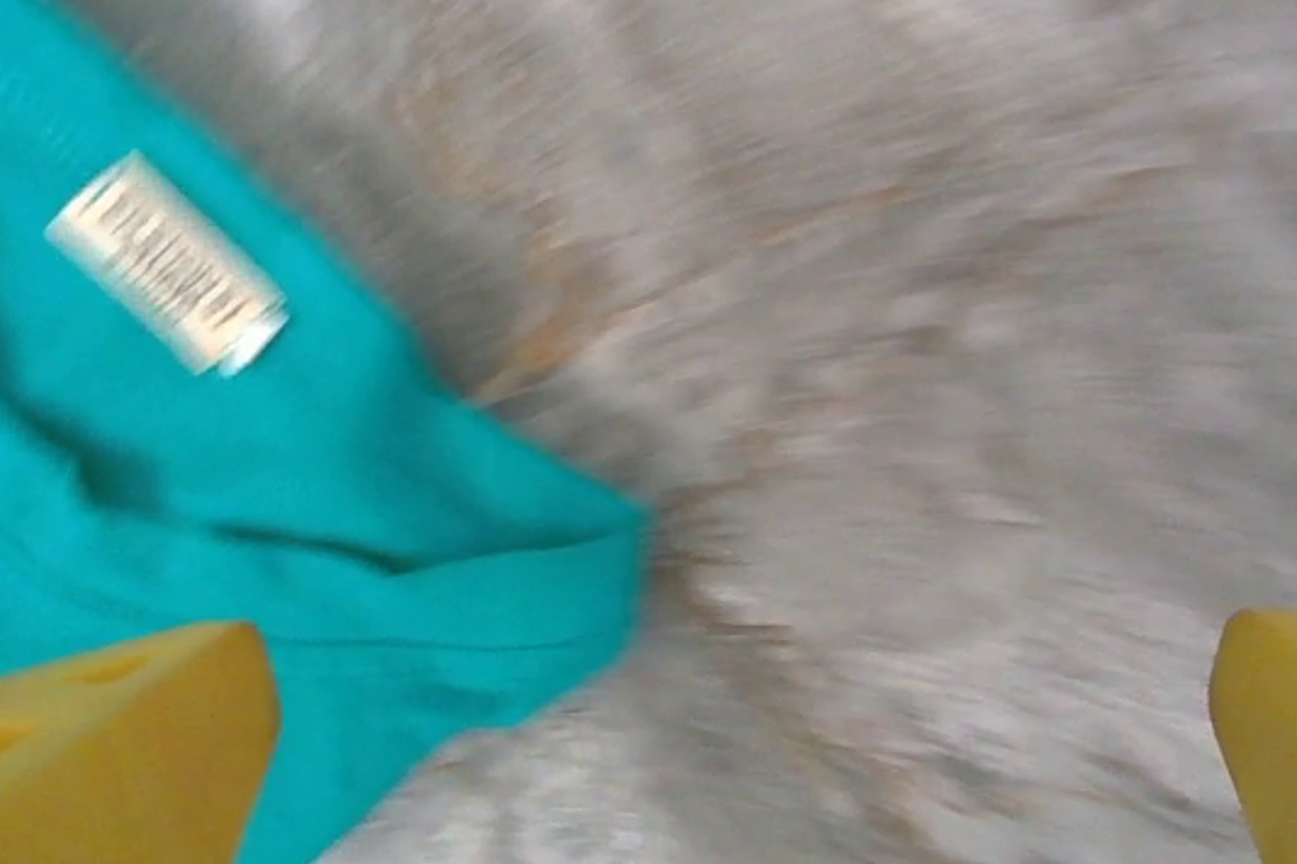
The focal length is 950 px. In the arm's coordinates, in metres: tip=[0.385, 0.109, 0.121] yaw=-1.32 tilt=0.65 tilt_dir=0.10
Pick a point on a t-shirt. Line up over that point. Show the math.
T-shirt: pixel (431, 578)
Going straight down, the gripper lands at: (687, 580)
Error right in the image ≈ -0.044 m
Error up in the image ≈ 0.004 m
Image right, in the arm's axes = (cos(yaw), sin(yaw)) = (cos(-1.32), sin(-1.32)) = (0.248, -0.969)
Image up, in the arm's axes = (-sin(yaw), cos(yaw)) = (0.969, 0.248)
Move = error right · image right + error up · image up = -0.044 · (0.248, -0.969) + 0.004 · (0.969, 0.248) = (-0.007, 0.044) m
New position = tip + move = (0.385, 0.109) + (-0.007, 0.044) = (0.378, 0.153) m
Distance to move = √((-0.007)² + 0.044²) = 0.045 m
Already lined up (within 0.02 m)? 0.045 ≥ 0.02, so no
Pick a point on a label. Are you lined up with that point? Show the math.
Label: pixel (130, 229)
Going straight down, the gripper lands at: (687, 580)
Error right in the image ≈ -0.100 m
Error up in the image ≈ 0.065 m
Image right, in the arm's axes = (cos(yaw), sin(yaw)) = (cos(-1.32), sin(-1.32)) = (0.248, -0.969)
Image up, in the arm's axes = (-sin(yaw), cos(yaw)) = (0.969, 0.248)
Move = error right · image right + error up · image up = -0.100 · (0.248, -0.969) + 0.065 · (0.969, 0.248) = (0.038, 0.113) m
New position = tip + move = (0.385, 0.109) + (0.038, 0.113) = (0.423, 0.222) m
Distance to move = √(0.038² + 0.113²) = 0.119 m
Lined up (within 0.02 m)? 0.119 ≥ 0.02, so no
